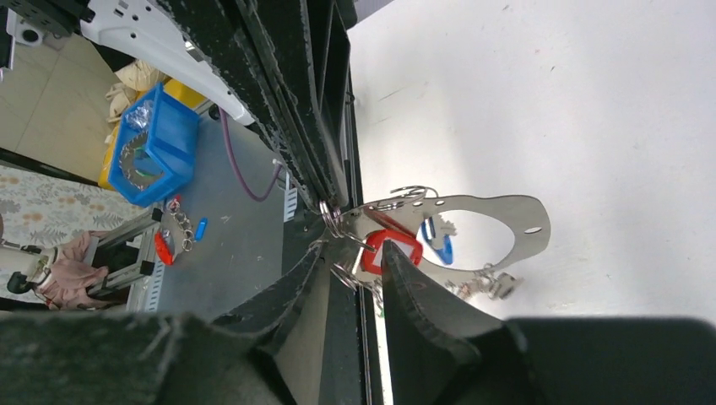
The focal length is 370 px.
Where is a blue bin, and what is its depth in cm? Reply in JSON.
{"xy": [170, 148], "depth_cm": 77.2}
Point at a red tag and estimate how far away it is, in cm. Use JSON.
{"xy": [371, 261], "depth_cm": 16.4}
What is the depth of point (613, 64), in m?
0.38
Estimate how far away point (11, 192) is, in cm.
193.0
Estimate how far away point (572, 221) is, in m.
0.35
